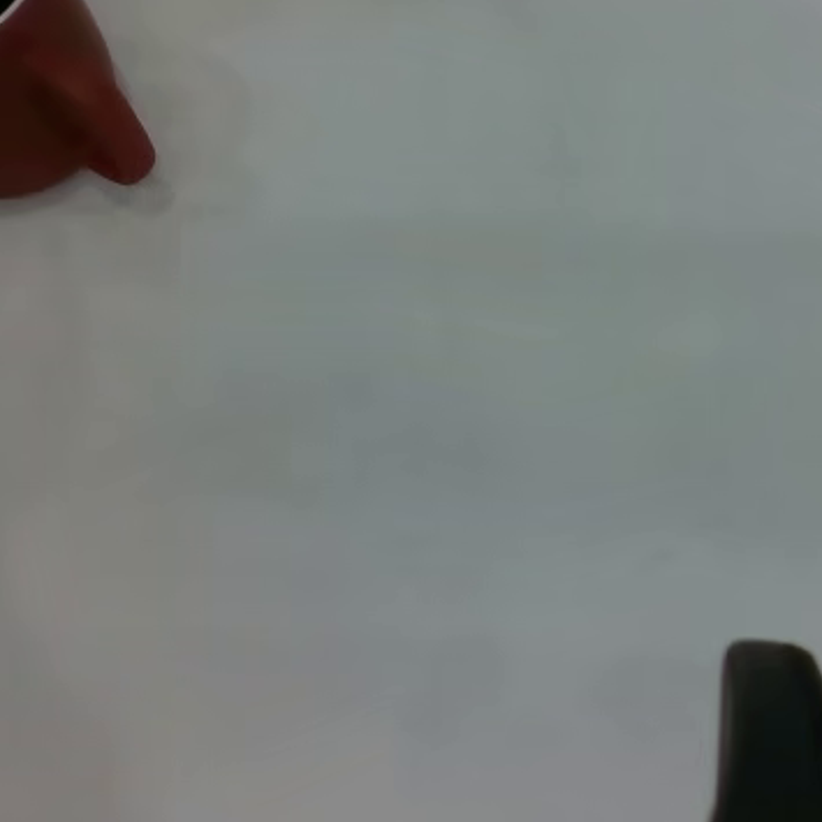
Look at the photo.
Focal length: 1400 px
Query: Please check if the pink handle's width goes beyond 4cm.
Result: nope
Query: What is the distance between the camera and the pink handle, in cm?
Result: Seen from the camera, the pink handle lies at a depth of 56.1cm.
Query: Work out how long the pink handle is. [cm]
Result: The true length of the pink handle, not its pixel size, is 5.6cm.
